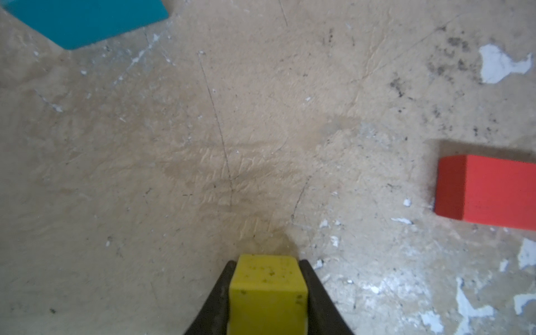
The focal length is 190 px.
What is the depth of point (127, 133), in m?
0.101
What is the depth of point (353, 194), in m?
0.100
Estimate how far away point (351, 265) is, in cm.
9.8
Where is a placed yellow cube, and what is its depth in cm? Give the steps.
Position in the image: (268, 286)
Opposite edges: (229, 294), (307, 295)
Size in pixels = √((307 − 229)² + (295 − 294)²) = 78 px
Physical size ≈ 2.9 cm
Depth = focal length × physical size / size in pixels = 190 × 2.9 / 78 = 7.1 cm
